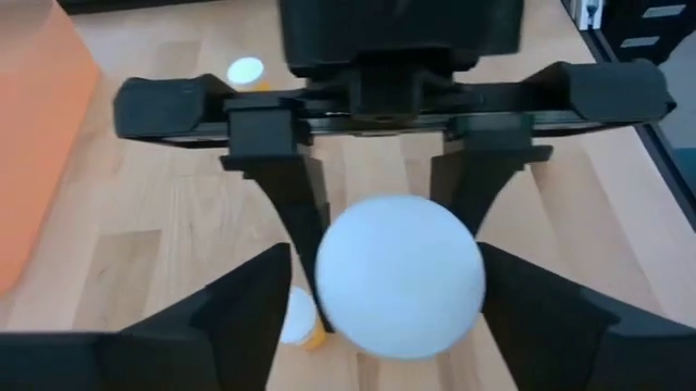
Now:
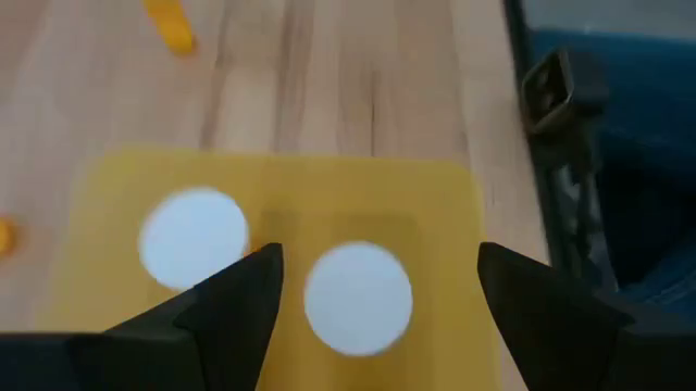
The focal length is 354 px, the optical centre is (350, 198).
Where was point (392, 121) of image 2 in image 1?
out of view
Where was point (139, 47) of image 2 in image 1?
hidden
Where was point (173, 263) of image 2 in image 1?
out of view
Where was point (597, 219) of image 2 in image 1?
out of view
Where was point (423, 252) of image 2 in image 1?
out of view
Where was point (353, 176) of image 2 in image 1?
out of view
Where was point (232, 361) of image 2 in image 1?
on the gripper
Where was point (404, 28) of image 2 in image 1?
[575, 267]
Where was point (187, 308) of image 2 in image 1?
on the gripper
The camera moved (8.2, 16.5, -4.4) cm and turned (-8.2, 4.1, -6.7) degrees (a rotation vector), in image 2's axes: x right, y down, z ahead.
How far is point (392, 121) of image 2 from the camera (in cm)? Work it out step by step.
In image 1: out of view, so can't triangulate
Estimated depth ≈ 25.5 cm
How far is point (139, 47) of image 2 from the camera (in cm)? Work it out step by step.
In image 1: hidden, so can't triangulate
Estimated depth ≈ 26.8 cm
